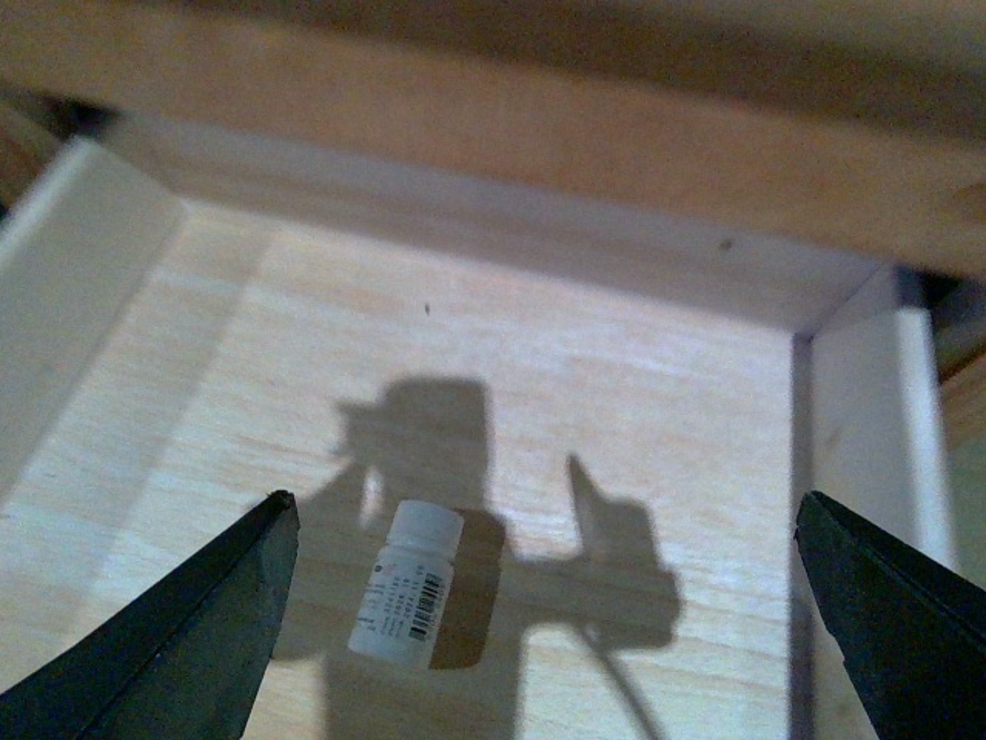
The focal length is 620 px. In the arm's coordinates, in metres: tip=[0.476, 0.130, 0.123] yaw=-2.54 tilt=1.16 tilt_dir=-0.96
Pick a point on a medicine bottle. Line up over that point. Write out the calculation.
Medicine bottle: at (409, 603)
Going straight down, the gripper lands at: (512, 690)
Offset right in the picture ≈ -0.037 m
Offset up in the picture ≈ 0.020 m
Picture right, in the arm's axes = (cos(yaw), sin(yaw)) = (cos(-2.54), sin(-2.54)) = (-0.824, -0.566)
Picture up, in the arm's axes = (-sin(yaw), cos(yaw)) = (0.566, -0.824)
Move = offset right × picture right + offset up × picture up = -0.037 × (-0.824, -0.566) + 0.020 × (0.566, -0.824) = (0.042, 0.004) m
Target = tip + move = (0.476, 0.130) + (0.042, 0.004) = (0.518, 0.134) m
Length of the move = √(0.042² + 0.004²) = 0.042 m
Lined up before the move (within 0.02 m)? 0.042 ≥ 0.02, so no
